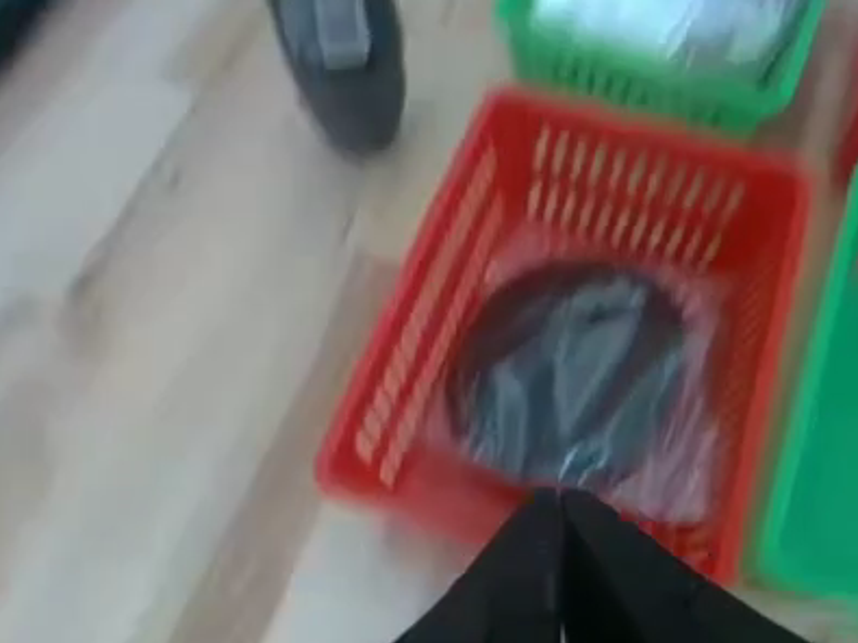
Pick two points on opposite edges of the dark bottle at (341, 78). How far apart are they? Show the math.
True size: about 4.0 cm
Opposite edges: (296, 78), (402, 78)
Size in pixels = 402 - 296 = 106 px
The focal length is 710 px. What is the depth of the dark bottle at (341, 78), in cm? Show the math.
Depth = focal length * true size / size in pixels = 710 * 4.0 / 106 = 26.8 cm
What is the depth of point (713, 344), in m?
0.245
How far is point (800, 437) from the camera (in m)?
0.196
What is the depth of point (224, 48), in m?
0.327
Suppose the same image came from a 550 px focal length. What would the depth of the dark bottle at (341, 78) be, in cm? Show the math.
Depth = focal length * true size / size in pixels = 550 * 4.0 / 106 = 20.8 cm
